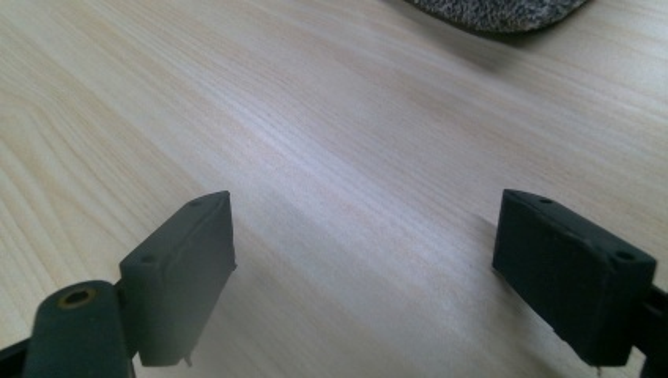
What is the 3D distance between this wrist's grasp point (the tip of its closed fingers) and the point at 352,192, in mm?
8

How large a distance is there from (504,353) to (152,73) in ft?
0.562

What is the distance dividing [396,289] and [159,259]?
6.7 centimetres

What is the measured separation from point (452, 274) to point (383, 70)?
8.4cm

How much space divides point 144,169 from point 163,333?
86 millimetres

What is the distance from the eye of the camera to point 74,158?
13.7cm

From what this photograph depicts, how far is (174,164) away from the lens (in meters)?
0.130

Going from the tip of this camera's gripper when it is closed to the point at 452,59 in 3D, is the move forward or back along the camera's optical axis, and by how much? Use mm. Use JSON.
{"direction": "forward", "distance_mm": 25}

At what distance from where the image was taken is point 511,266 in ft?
0.270

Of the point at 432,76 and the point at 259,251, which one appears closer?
the point at 259,251

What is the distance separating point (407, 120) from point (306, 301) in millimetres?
73

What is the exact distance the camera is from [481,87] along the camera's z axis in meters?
0.130

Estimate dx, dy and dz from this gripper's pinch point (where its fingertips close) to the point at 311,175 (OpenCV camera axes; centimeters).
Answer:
(-1.7, -1.1, 1.0)

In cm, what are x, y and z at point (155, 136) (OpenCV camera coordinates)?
(-7.2, -2.1, 13.7)

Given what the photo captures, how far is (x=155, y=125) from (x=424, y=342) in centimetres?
12.8

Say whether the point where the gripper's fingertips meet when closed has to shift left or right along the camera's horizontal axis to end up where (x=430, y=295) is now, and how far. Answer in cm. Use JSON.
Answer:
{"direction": "right", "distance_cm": 2.0}

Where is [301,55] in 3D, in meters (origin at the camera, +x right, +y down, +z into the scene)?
(-0.014, -0.057, 0.147)

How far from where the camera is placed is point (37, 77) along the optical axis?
0.523 ft

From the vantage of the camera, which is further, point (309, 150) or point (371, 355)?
point (309, 150)

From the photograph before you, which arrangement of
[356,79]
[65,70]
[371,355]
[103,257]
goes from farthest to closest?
[65,70] > [356,79] > [103,257] > [371,355]

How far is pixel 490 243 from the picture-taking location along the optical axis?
106mm

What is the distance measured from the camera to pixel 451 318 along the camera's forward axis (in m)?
0.098

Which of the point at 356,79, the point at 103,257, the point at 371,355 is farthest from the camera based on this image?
the point at 356,79

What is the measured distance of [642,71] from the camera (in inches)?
4.93

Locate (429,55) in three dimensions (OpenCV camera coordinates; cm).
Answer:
(3.9, -5.4, 13.9)

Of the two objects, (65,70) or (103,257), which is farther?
(65,70)

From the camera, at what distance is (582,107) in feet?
0.399
